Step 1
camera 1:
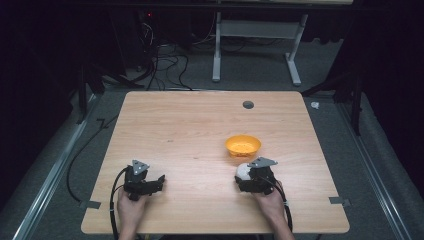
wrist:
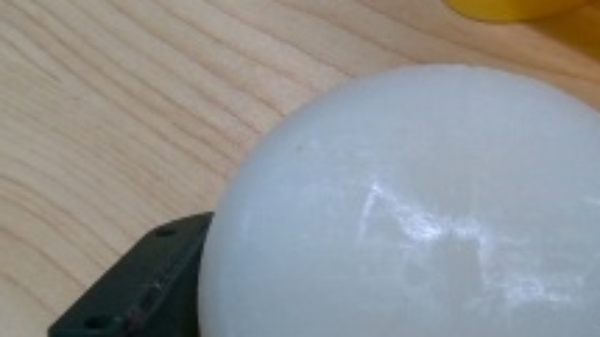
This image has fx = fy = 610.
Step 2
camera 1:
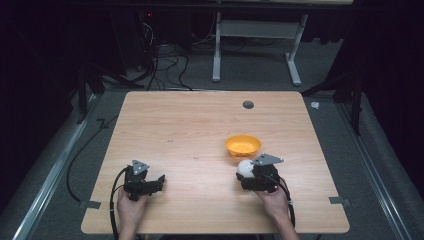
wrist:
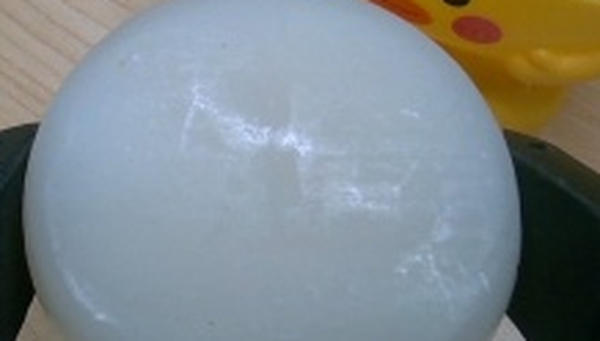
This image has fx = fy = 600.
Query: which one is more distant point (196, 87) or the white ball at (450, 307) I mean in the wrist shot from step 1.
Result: point (196, 87)
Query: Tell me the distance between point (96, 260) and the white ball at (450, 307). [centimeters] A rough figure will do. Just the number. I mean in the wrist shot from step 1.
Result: 8
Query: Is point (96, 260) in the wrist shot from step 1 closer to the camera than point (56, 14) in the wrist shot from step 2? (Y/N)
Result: Y
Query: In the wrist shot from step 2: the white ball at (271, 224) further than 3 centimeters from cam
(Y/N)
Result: Y
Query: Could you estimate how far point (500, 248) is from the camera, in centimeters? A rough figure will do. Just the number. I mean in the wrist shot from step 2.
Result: 8
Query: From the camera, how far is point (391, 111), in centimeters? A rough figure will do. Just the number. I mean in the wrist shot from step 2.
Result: 8
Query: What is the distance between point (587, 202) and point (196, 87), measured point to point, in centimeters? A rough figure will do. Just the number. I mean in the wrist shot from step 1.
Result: 9
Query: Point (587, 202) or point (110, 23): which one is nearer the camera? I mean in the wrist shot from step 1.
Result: point (587, 202)
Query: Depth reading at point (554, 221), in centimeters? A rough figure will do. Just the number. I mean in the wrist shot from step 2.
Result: 9
